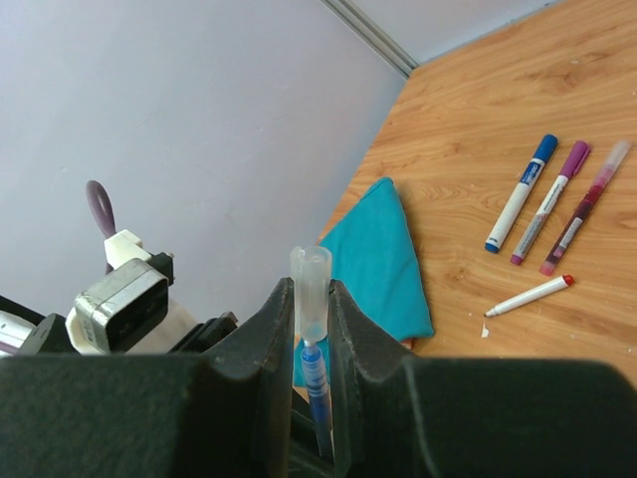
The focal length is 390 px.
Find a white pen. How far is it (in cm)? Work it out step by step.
Pixel: (564, 281)
Opposite edges: (485, 313), (572, 278)
Size in the image = sqrt((572 - 485)^2 + (313 - 278)^2) = 94 px
Actual size ≈ 8.3 cm
Depth = focal length * actual size / size in the image = 390 * 8.3 / 94 = 34.4 cm
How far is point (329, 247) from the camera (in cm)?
65.9
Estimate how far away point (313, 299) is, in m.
0.144
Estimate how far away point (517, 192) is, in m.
0.415
